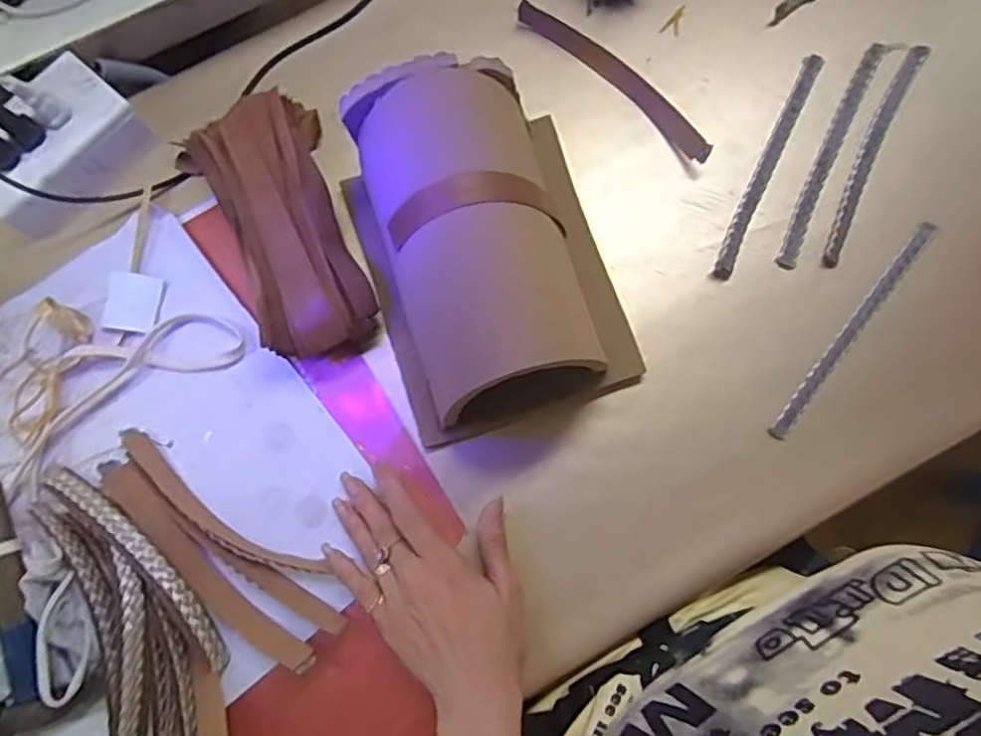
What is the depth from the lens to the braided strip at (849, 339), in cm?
45.5
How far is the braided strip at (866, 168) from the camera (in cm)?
48.2
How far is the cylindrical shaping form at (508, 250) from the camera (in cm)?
41.7
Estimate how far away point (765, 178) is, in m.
0.48
